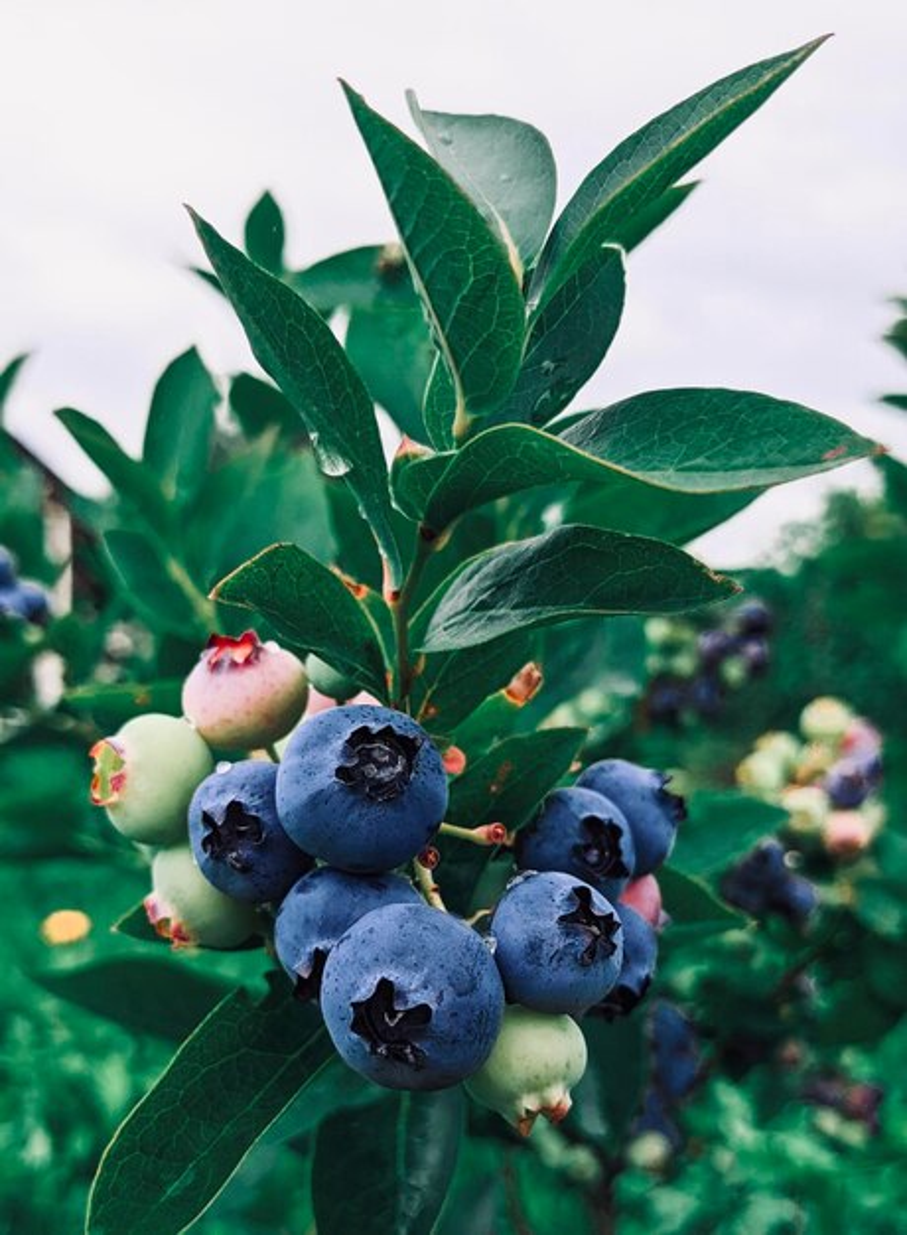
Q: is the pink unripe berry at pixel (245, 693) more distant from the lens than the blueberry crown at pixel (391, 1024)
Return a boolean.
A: true
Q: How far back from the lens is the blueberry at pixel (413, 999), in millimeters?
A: approximately 150 millimeters
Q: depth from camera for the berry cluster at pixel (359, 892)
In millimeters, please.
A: approximately 160 millimeters
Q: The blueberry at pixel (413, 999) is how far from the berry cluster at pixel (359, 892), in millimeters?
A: approximately 13 millimeters
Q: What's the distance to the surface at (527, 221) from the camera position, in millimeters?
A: approximately 174 millimeters
